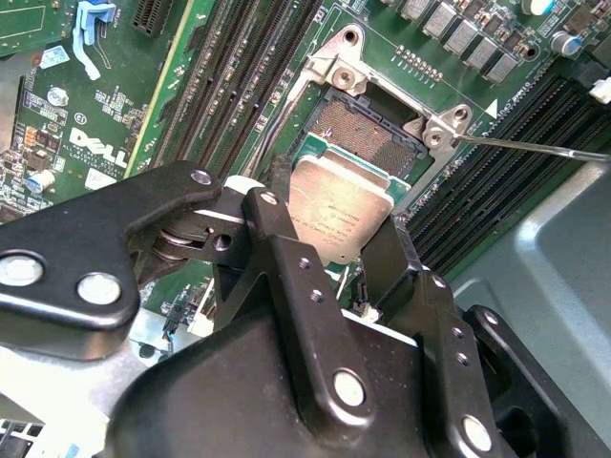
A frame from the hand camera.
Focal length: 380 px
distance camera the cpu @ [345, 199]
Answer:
It's roughly 14.3 centimeters from the lens.
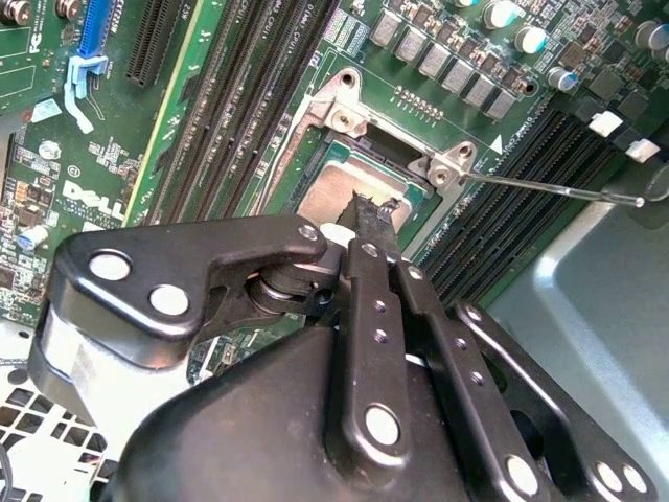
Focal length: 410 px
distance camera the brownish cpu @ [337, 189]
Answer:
It's roughly 17.0 centimeters from the lens.
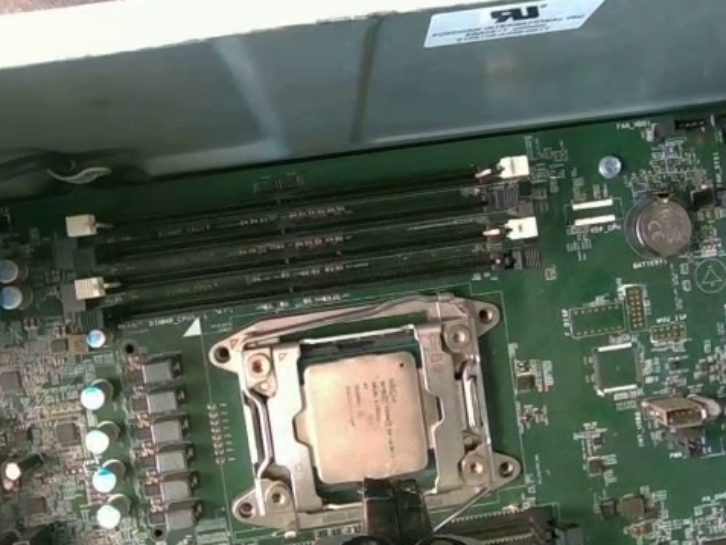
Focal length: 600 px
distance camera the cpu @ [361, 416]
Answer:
It's roughly 20.7 centimeters from the lens.
